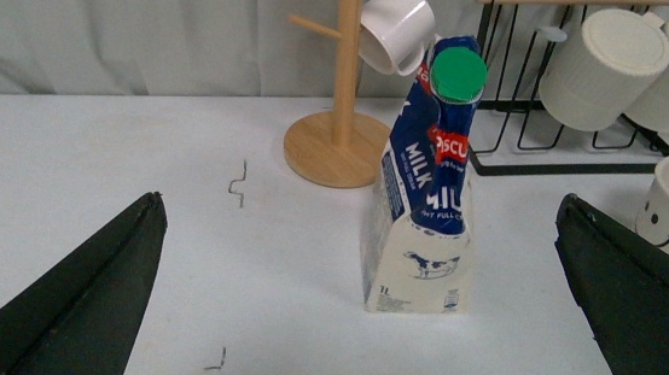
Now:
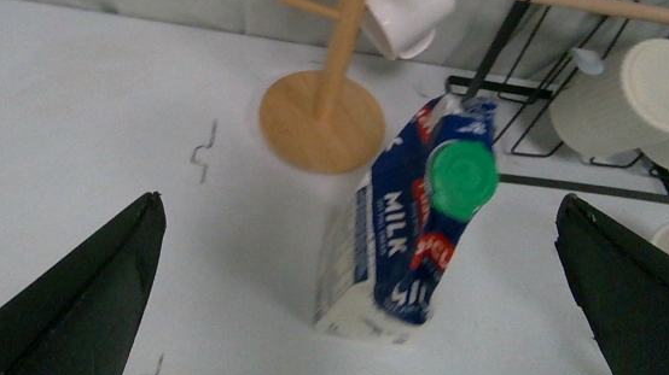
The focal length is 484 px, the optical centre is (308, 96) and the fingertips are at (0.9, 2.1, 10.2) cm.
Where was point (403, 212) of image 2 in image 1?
[424, 155]
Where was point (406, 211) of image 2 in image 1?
[426, 153]
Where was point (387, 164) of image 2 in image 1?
[402, 127]
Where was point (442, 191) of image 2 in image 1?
[444, 85]
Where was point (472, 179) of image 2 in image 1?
[465, 70]
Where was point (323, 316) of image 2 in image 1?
[372, 284]
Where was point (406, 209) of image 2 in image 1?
[425, 152]
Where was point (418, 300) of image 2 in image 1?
[450, 206]
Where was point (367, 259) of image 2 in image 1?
[401, 198]
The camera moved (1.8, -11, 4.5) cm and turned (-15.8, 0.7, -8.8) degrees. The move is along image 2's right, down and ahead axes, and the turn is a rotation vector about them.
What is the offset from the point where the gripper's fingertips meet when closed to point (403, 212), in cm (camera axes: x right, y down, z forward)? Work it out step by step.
Match in image 1: (424, 155)
Lens distortion: small
Without the rotation = (424, 155) rotated by (15.8, -0.7, 8.8) degrees = (418, 38)
Shift in y = 38 - 212 = -174 px
Pixels from centre = 38 - 96 = -58 px
Depth = (focal length * move down - pixels from centre * move ahead) / shift = (484 * (-11) - (-58) * 4.5) / (-174) = (-5324 - (-261)) / (-174) = -5063 / (-174) = 29.1 cm
Right of the camera = (x - centre x) * depth / focal length = (403 - 308) * 29.1 / 484 = 5.7 cm
Down from the camera = (y - centre y) * depth / focal length = (212 - 96) * 29.1 / 484 = 7.0 cm
Offset = (right, down, depth) - fingertips = (5.7, 7.0, 29.1) - (0.9, 2.1, 10.2) = (4.8, 4.9, 18.9) cm
Between the fingers? no
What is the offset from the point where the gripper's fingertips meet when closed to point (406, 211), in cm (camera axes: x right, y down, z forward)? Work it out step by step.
Match in image 1: (426, 153)
Lens distortion: small
Without the rotation = (426, 153) rotated by (15.8, -0.7, 8.8) degrees = (420, 36)
Shift in y = 36 - 211 = -175 px
Pixels from centre = 36 - 96 = -60 px
Depth = (focal length * move down - pixels from centre * move ahead) / shift = (484 * (-11) - (-60) * 4.5) / (-175) = (-5324 - (-270)) / (-175) = -5054 / (-175) = 28.9 cm
Right of the camera = (x - centre x) * depth / focal length = (406 - 308) * 28.9 / 484 = 5.9 cm
Down from the camera = (y - centre y) * depth / focal length = (211 - 96) * 28.9 / 484 = 6.9 cm
Offset = (right, down, depth) - fingertips = (5.9, 6.9, 28.9) - (0.9, 2.1, 10.2) = (5.0, 4.8, 18.7) cm
Between the fingers? no
